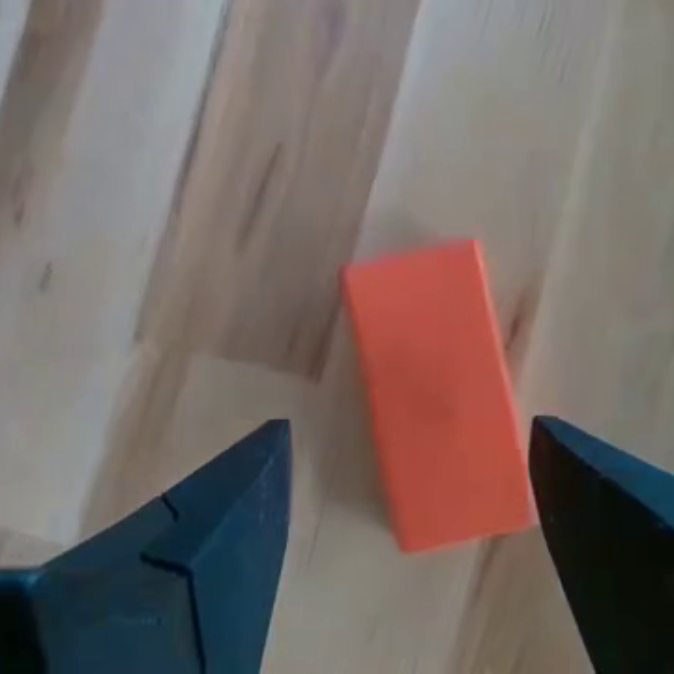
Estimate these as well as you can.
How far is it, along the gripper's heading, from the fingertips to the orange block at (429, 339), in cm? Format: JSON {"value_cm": 2.1}
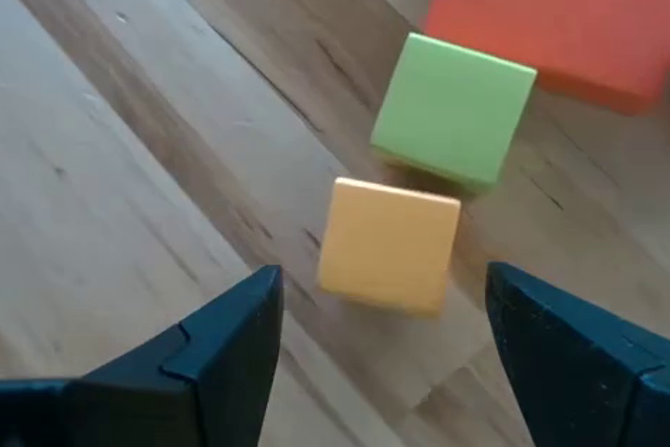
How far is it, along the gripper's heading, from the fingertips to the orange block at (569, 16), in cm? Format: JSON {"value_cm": 2.8}
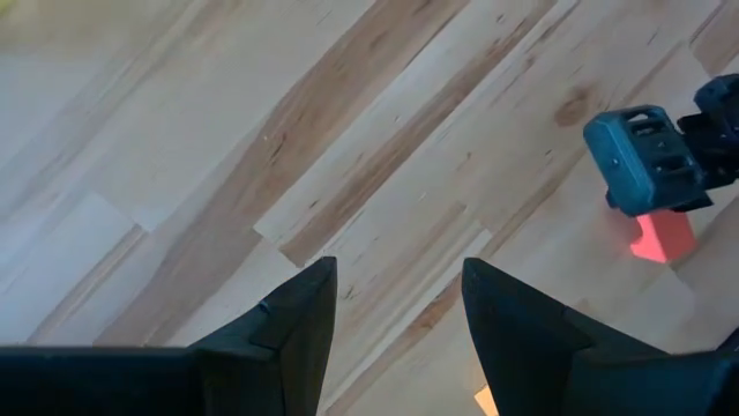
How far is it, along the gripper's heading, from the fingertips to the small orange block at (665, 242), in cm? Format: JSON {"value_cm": 14.6}
